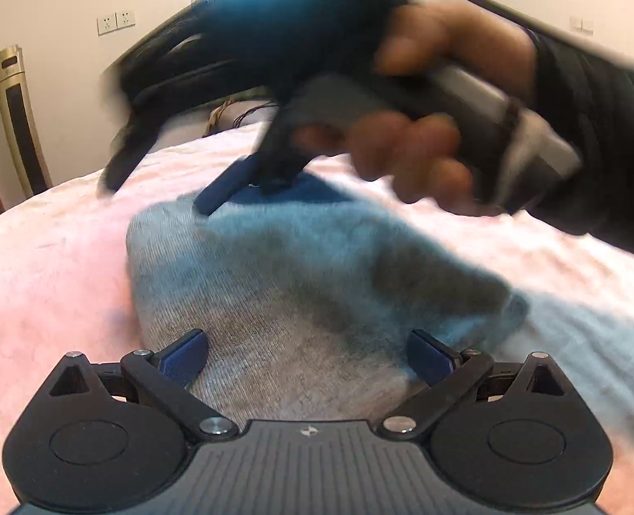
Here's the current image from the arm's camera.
<question>How far off is pixel x=488, y=382 from whoever took this picture? I need it in centimeters.</question>
<answer>about 8.1 centimetres</answer>
<question>Which one is deeper in the image, pixel x=110, y=327 or pixel x=77, y=137?</question>
<answer>pixel x=77, y=137</answer>
<question>Please report the distance between the lens and pixel x=252, y=165. I need it in centimeters.</question>
<answer>about 19.2 centimetres</answer>
<question>Please identify which of pixel x=216, y=167 and pixel x=551, y=243 is nearest the camera.</question>
<answer>pixel x=551, y=243</answer>
